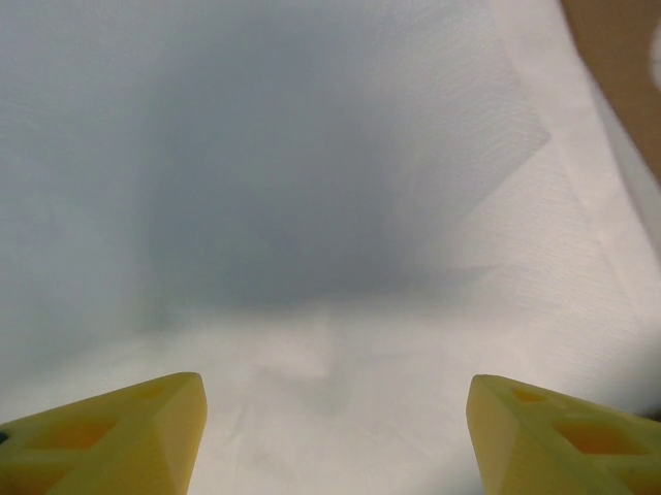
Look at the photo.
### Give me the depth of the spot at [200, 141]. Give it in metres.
I'd say 0.11m.

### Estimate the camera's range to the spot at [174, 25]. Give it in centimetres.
It's roughly 10cm from the lens.

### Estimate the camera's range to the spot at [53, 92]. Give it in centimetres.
It's about 10cm away.

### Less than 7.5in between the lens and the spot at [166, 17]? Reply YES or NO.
YES

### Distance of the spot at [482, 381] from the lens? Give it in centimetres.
Somewhere near 9cm.

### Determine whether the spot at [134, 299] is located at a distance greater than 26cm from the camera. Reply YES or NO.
NO

